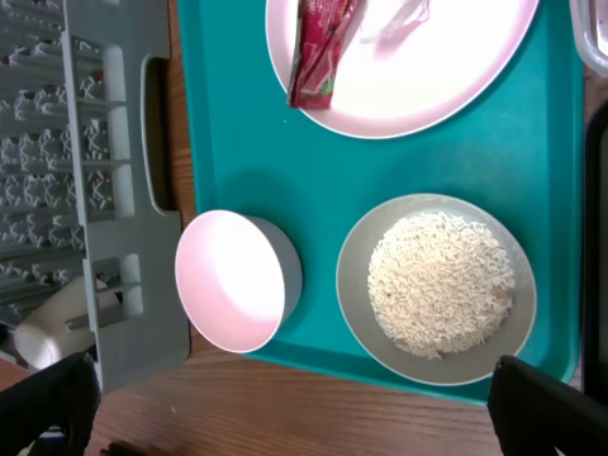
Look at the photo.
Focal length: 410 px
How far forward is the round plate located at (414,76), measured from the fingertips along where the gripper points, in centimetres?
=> 22.3cm along the approach axis.
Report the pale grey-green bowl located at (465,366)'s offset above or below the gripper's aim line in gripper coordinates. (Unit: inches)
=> It's 4.7in down.
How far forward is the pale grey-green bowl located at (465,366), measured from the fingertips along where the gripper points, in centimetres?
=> 13.1cm along the approach axis.
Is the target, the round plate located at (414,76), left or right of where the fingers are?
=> Should be right.
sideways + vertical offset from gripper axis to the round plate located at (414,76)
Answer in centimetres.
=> Go 8.2cm right and 4.8cm up.
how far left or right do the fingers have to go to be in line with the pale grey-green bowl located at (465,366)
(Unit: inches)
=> Looks like 4.4in right.
